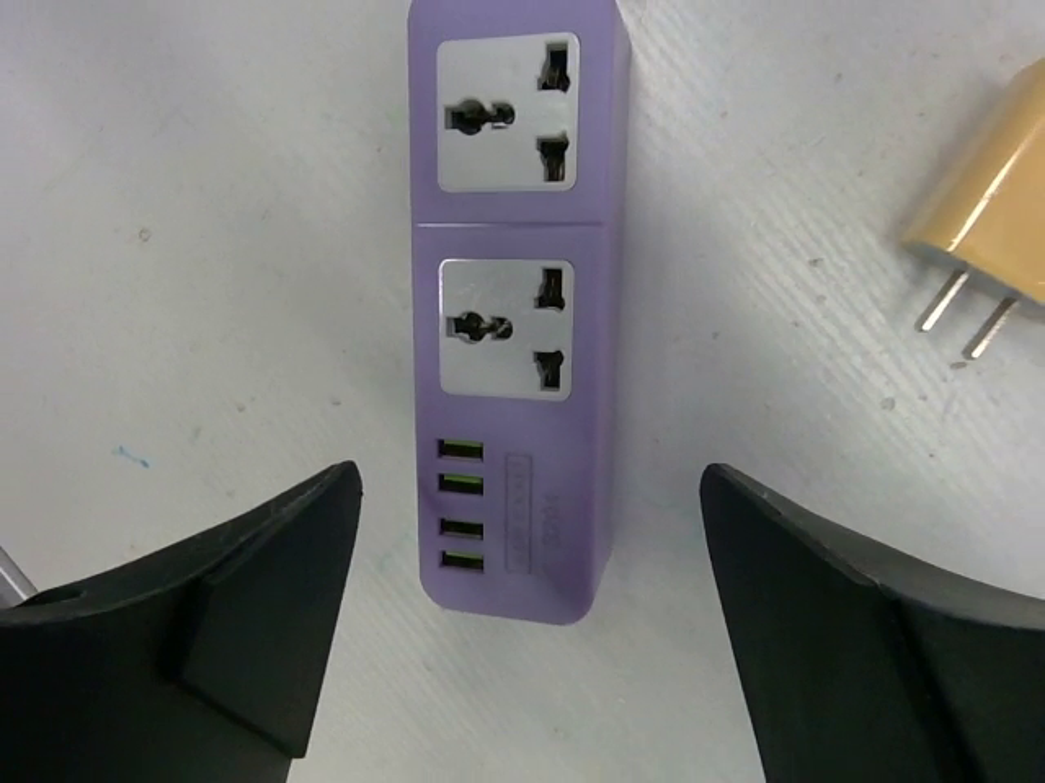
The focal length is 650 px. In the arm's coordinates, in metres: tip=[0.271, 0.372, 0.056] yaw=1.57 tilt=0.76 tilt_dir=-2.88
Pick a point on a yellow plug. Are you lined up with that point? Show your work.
Yellow plug: at (988, 212)
Spot straight below the gripper: (540, 467)
Error right in the image ≈ 0.093 m
Error up in the image ≈ 0.058 m
Image right, in the arm's axes = (cos(yaw), sin(yaw)) = (cos(1.57), sin(1.57)) = (0.001, 1.000)
Image up, in the arm's axes = (-sin(yaw), cos(yaw)) = (-1.000, 0.001)
Move = error right × image right + error up × image up = 0.093 × (0.001, 1.000) + 0.058 × (-1.000, 0.001) = (-0.058, 0.093) m
New position = tip + move = (0.271, 0.372) + (-0.058, 0.093) = (0.213, 0.465) m
Length of the move = √((-0.058)² + 0.093²) = 0.110 m
Lined up (within 0.02 m)? 0.110 ≥ 0.02, so no
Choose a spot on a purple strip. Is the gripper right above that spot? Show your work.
Purple strip: at (508, 245)
Spot straight below the gripper: (540, 467)
Error right in the image ≈ -0.007 m
Error up in the image ≈ 0.053 m
Image right, in the arm's axes = (cos(yaw), sin(yaw)) = (cos(1.57), sin(1.57)) = (0.001, 1.000)
Image up, in the arm's axes = (-sin(yaw), cos(yaw)) = (-1.000, 0.001)
Move = error right × image right + error up × image up = -0.007 × (0.001, 1.000) + 0.053 × (-1.000, 0.001) = (-0.053, -0.007) m
New position = tip + move = (0.271, 0.372) + (-0.053, -0.007) = (0.218, 0.365) m
Length of the move = √((-0.053)² + (-0.007)²) = 0.053 m
Lined up (within 0.02 m)? 0.053 ≥ 0.02, so no
